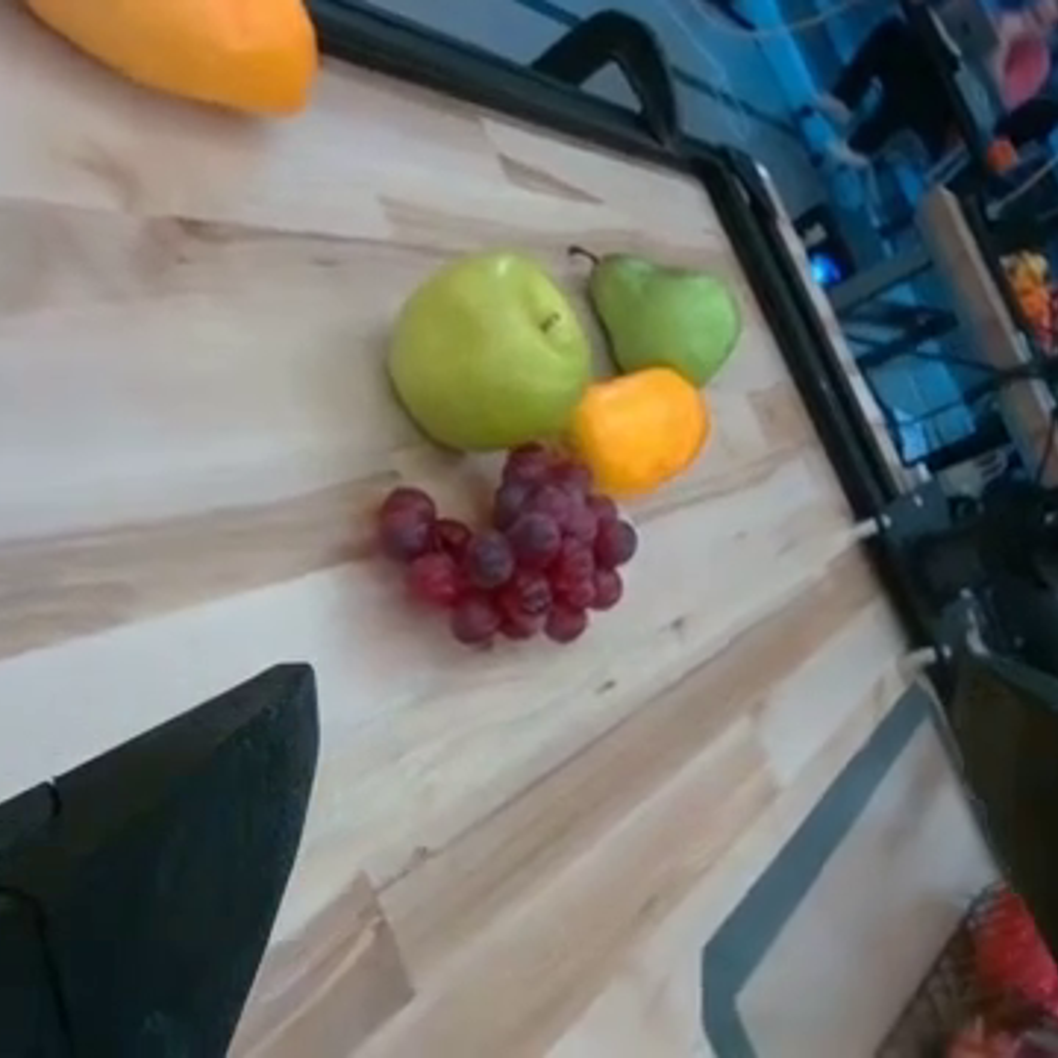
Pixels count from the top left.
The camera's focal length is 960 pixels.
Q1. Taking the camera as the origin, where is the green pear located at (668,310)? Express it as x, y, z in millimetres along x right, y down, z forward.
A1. (63, -121, 501)

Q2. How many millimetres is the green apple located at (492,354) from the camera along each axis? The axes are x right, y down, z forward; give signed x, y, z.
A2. (-21, -69, 353)

